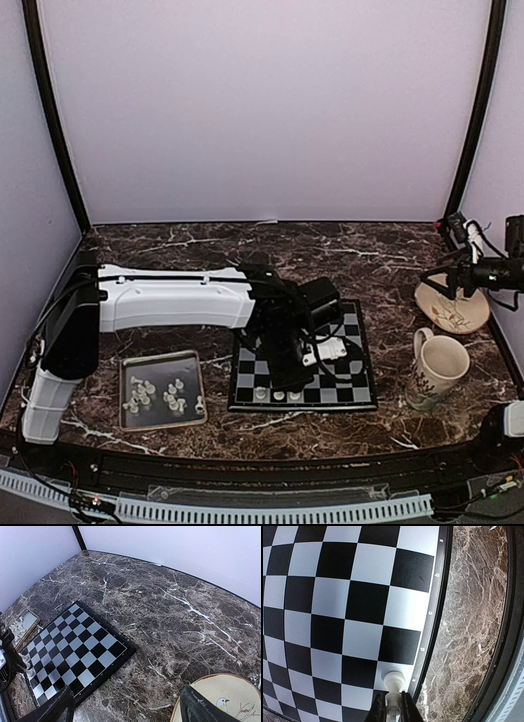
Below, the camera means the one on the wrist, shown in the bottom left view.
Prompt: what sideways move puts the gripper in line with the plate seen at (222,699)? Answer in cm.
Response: right by 18.1 cm

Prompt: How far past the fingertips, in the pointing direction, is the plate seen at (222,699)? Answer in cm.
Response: 5.4 cm

